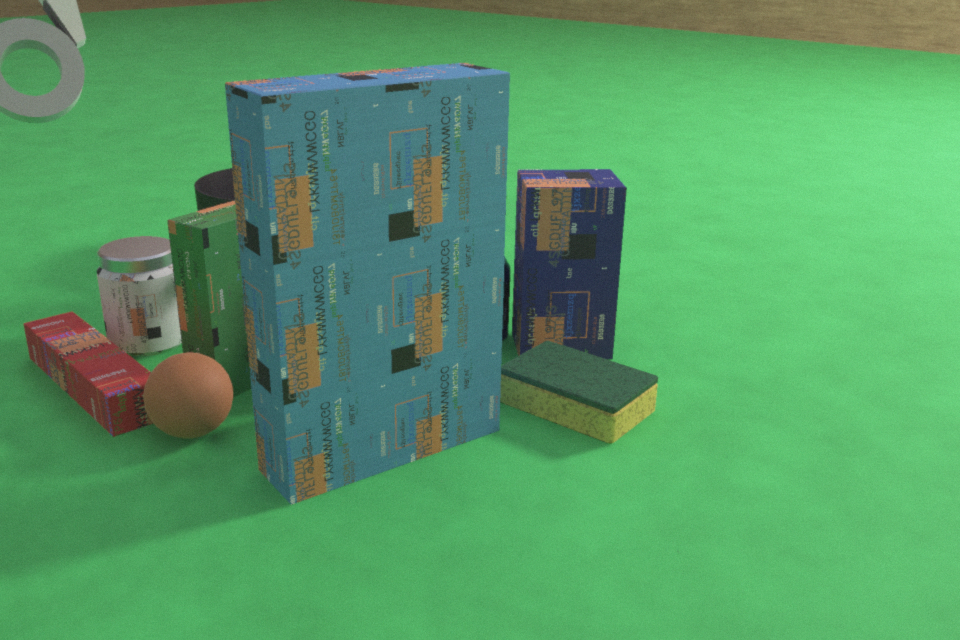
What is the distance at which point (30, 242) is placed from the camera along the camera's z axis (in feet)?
3.810

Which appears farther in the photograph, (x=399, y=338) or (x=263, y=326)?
(x=399, y=338)

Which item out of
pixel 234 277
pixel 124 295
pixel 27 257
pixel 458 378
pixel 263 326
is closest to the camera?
pixel 263 326

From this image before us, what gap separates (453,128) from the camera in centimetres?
62.7

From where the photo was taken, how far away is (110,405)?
72.1cm

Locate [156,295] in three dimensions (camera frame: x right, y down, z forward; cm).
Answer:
(-29.4, -2.2, 84.5)

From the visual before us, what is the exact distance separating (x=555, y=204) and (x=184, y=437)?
1.193ft

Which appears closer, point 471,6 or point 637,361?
point 637,361

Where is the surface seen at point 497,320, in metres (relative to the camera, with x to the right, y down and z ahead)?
(0.013, 0.000, 0.709)

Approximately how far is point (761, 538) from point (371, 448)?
27.8 centimetres

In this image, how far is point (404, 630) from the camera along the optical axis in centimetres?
53.8

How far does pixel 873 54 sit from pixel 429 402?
2.893 m

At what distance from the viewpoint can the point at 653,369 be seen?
861 mm

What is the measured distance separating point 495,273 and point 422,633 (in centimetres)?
27.0

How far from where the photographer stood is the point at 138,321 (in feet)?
2.778

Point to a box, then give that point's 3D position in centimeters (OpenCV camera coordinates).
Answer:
(370, 265), at (-7.3, -3.7, 62.4)

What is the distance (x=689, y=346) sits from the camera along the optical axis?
35.80 inches

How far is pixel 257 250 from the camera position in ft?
1.957
